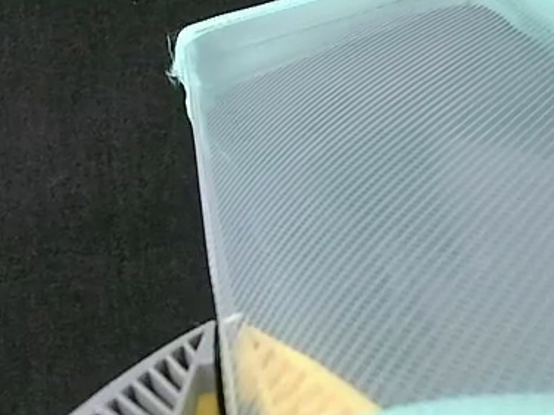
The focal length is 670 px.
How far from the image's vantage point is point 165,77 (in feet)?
0.762

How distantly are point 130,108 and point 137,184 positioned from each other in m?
0.027

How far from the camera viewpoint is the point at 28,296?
224mm

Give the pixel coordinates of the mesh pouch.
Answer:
(441,215)

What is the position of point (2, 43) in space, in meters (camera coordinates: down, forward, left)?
(-0.058, 0.239, 0.097)

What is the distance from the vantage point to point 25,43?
238 mm

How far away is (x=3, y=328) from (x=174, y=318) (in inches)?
2.31

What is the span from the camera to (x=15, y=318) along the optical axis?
0.223 meters

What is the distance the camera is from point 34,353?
0.221 metres

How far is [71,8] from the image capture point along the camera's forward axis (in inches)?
9.41

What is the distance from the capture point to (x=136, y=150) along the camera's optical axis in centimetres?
22.9

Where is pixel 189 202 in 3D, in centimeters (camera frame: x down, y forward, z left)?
(-0.2, 22.1, 2.9)

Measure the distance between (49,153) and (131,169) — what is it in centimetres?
3.0

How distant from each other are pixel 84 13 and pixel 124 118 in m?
0.041

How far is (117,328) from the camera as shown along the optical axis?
220 mm
